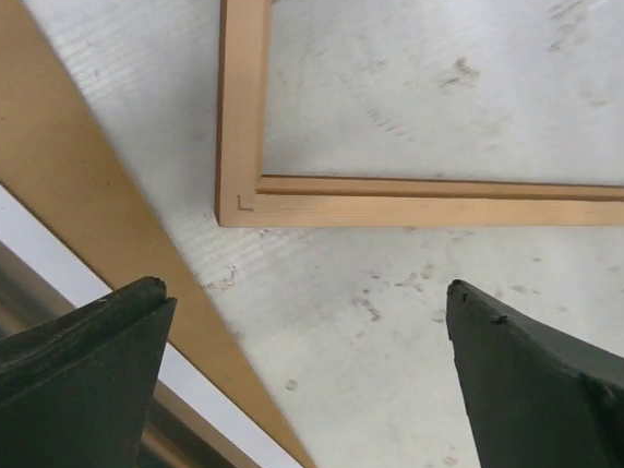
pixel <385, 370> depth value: 28.2 cm
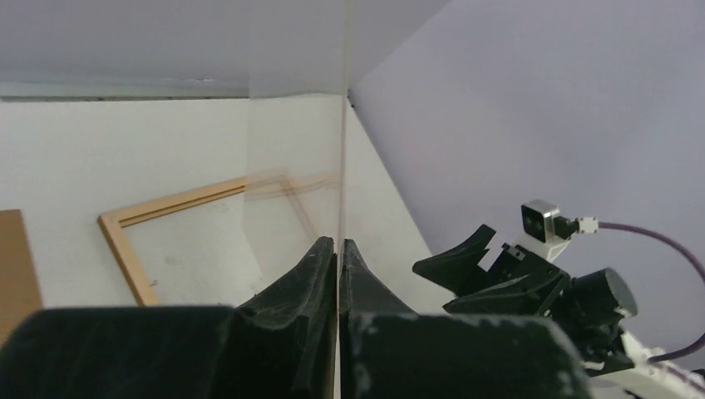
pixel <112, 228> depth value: 45.2 cm
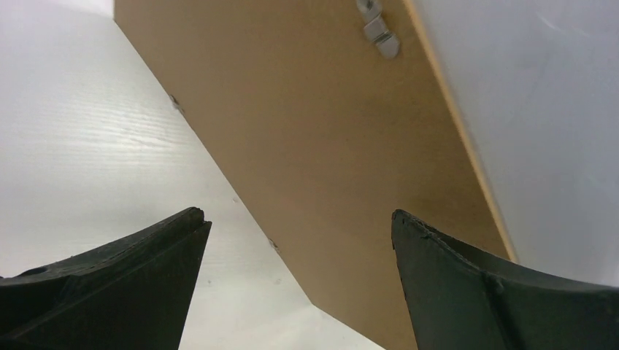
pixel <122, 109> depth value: 31.6 cm
